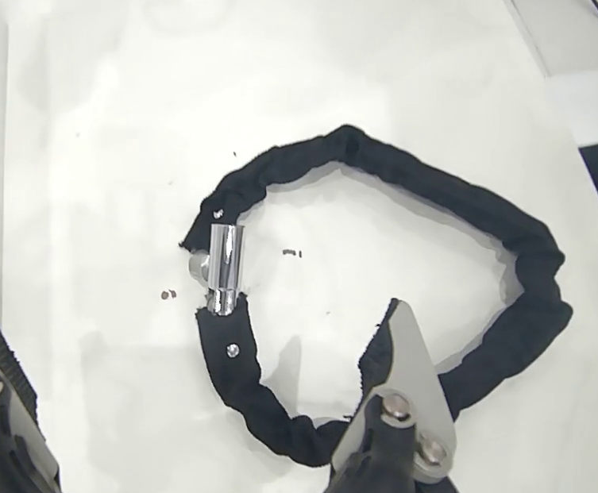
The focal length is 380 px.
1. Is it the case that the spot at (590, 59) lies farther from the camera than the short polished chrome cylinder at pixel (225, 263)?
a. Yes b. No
a.
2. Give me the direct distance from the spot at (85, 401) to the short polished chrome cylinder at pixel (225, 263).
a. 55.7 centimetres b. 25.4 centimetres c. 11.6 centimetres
c.
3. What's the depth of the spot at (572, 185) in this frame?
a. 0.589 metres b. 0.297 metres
b.
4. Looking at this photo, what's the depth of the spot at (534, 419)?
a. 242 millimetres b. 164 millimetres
a.
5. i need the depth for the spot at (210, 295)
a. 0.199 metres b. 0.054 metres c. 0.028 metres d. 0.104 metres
a.
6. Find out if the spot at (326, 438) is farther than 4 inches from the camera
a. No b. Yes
b.
